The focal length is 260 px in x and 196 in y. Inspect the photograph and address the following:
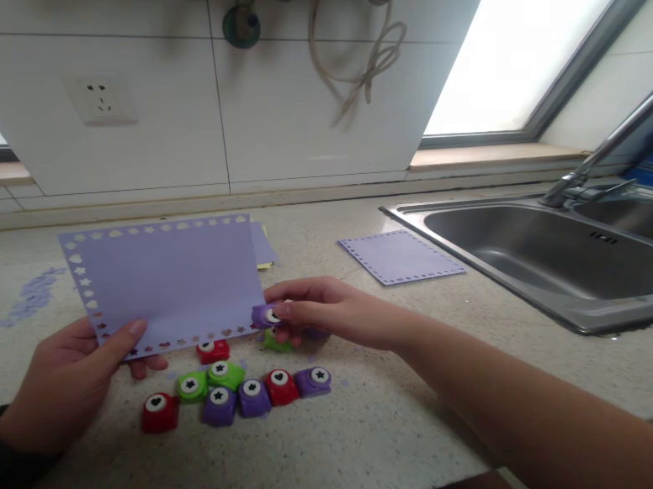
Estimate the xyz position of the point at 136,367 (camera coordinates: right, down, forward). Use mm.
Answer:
(-167, 147, 202)

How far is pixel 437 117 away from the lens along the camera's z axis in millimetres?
998

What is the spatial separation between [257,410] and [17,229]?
655mm

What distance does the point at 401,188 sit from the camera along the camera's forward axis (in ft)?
2.452

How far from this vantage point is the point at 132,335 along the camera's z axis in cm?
18.6

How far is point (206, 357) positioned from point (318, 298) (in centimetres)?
14.4

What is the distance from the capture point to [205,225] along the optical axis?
20.9 cm

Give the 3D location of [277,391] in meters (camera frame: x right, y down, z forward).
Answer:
(-0.045, 0.175, 0.232)

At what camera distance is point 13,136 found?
1.067 feet

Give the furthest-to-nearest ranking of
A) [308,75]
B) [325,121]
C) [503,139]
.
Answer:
[503,139]
[325,121]
[308,75]

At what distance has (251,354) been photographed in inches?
10.84

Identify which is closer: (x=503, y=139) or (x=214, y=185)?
(x=214, y=185)

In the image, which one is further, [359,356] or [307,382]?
[359,356]

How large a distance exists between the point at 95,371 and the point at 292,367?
0.180m

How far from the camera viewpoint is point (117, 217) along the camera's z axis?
47.3 centimetres

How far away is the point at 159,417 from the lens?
0.194 m

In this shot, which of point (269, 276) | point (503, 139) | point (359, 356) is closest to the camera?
point (359, 356)

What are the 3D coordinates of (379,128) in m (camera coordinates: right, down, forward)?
(0.101, -0.316, 0.579)

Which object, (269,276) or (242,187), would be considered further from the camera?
(242,187)

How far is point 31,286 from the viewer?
0.299 m

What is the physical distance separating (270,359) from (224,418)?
0.256 ft

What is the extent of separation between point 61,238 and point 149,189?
38.2 cm

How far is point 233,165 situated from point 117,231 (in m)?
0.402
